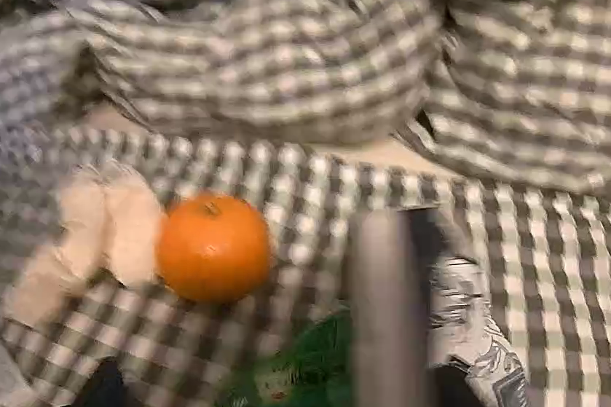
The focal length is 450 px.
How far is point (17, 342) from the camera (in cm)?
19.7
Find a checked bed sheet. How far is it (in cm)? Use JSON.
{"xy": [607, 309], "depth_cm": 18.8}
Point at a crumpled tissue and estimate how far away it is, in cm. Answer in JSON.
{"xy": [106, 236], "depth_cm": 20.7}
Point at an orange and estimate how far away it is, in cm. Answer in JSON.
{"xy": [213, 247], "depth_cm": 19.5}
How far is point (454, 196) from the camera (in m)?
0.245
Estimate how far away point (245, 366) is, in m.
0.190
